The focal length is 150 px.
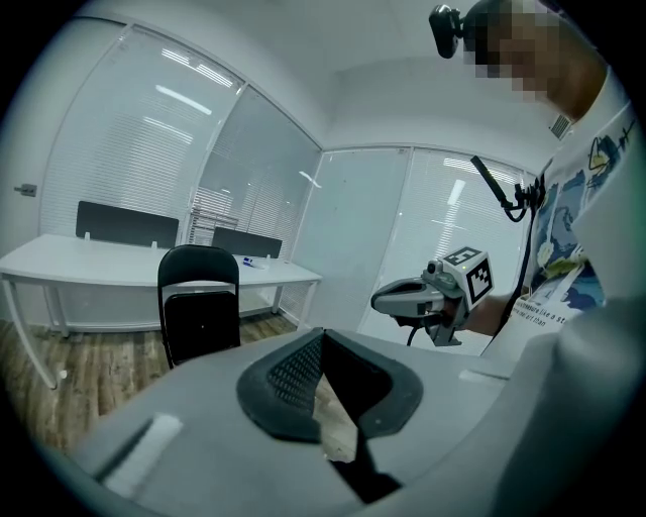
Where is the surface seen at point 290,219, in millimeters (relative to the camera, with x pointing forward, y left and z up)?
(1859, 378, 467)

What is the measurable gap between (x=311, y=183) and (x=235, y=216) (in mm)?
1095

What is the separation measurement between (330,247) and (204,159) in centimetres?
146.6

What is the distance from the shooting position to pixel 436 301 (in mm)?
173

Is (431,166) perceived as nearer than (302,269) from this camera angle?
Yes

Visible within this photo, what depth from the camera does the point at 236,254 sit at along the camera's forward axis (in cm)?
138.3

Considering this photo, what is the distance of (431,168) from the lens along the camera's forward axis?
44.78 inches

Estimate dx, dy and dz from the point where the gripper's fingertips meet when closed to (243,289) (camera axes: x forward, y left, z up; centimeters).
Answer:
(83.6, 51.9, -16.3)

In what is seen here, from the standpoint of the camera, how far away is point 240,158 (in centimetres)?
116.0

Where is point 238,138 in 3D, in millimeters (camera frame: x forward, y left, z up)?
(1076, 736, 1066)

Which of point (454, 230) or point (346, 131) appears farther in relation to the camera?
point (346, 131)

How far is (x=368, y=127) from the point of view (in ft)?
4.955

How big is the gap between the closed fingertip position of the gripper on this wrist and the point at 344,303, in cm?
151.5

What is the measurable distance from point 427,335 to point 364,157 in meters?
1.922

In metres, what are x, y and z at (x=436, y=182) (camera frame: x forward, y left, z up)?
(1.115, -1.058, 0.682)

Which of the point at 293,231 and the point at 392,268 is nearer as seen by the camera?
the point at 392,268

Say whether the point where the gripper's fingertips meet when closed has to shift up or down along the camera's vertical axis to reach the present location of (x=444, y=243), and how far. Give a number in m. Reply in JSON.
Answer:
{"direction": "up", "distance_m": 0.163}

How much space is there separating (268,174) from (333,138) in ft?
3.620

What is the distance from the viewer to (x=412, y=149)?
1.226 metres

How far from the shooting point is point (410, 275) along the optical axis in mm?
1215

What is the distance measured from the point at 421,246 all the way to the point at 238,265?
5.069 feet

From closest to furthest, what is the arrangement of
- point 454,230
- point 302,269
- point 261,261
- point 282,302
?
point 454,230 < point 261,261 < point 302,269 < point 282,302

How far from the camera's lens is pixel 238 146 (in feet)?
3.630

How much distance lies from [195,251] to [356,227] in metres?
1.366

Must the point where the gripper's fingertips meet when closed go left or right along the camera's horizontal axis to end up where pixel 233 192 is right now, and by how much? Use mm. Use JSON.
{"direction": "left", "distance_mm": 797}

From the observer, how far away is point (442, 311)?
0.178m

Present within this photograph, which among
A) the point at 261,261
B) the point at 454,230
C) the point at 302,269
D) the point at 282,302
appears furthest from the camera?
the point at 282,302
